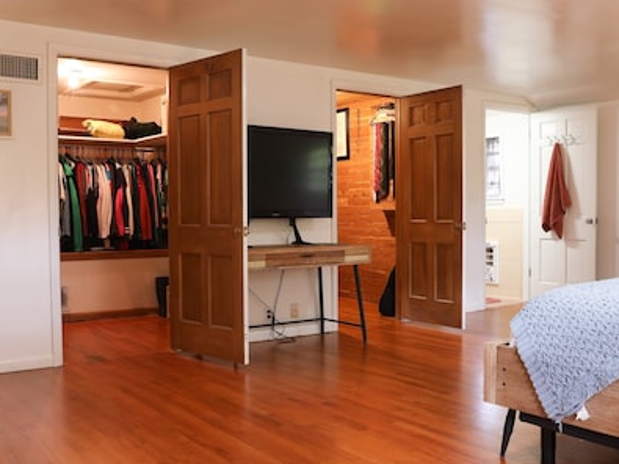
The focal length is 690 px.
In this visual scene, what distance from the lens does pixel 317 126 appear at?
5.63 meters

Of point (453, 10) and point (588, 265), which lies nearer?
point (453, 10)

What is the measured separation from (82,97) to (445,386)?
218 inches

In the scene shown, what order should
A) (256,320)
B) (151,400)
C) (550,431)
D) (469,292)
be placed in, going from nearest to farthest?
1. (550,431)
2. (151,400)
3. (256,320)
4. (469,292)

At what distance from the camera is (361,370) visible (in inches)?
170

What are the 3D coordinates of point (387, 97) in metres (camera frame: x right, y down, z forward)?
(0.74, -1.26, 6.45)

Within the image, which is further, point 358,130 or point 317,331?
point 358,130

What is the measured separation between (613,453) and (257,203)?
10.2 ft

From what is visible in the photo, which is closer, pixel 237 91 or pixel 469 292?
pixel 237 91

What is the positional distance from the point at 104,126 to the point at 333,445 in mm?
5041

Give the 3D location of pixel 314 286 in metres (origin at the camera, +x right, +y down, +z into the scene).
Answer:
(0.04, 0.45, 5.72)

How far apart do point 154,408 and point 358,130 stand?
4526 millimetres

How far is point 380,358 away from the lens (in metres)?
4.70

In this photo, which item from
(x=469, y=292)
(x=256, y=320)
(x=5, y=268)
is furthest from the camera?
(x=469, y=292)

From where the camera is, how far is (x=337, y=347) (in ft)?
16.8

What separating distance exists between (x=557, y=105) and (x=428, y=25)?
3533 millimetres

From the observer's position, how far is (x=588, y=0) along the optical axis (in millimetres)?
3902

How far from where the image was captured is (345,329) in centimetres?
584

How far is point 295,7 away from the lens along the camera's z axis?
4.02m

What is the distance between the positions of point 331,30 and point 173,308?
2219 millimetres

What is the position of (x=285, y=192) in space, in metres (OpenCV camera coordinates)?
(-0.18, -0.31, 5.33)

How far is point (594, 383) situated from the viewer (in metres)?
2.35

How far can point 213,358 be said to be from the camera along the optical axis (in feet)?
15.3
